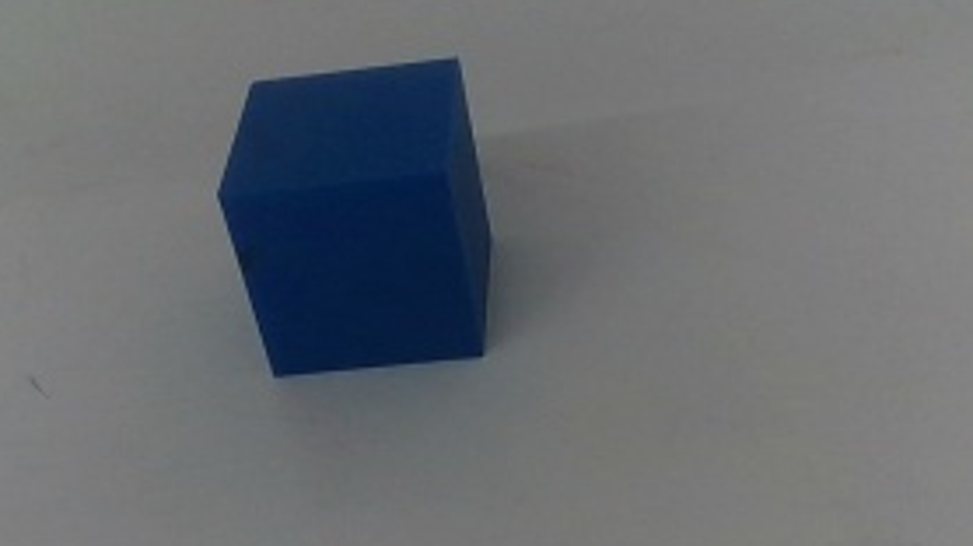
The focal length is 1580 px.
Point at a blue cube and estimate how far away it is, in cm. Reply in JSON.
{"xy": [355, 180], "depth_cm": 33.3}
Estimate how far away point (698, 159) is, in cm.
41.2
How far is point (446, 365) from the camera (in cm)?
36.1
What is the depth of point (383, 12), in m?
0.517
